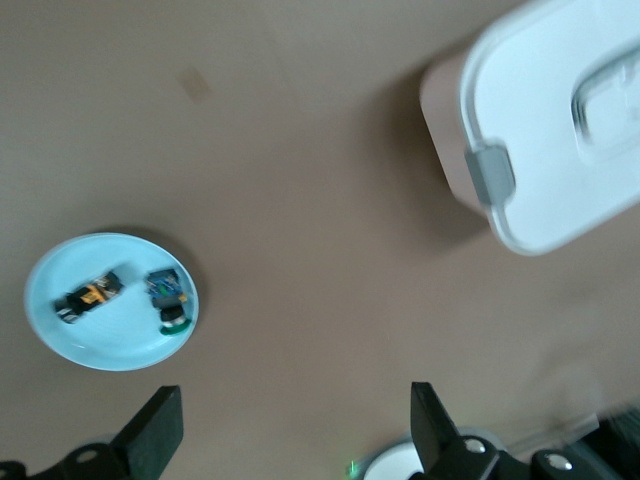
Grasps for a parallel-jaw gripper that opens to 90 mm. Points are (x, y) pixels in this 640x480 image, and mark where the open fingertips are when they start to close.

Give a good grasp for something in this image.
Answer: [[77, 274], [105, 307]]

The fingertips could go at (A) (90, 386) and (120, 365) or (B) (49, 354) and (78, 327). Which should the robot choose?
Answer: B

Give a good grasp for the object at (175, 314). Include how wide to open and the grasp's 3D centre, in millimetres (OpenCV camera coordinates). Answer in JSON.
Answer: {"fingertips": [[151, 315], [197, 333]], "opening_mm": 62, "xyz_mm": [-192, 104, 501]}

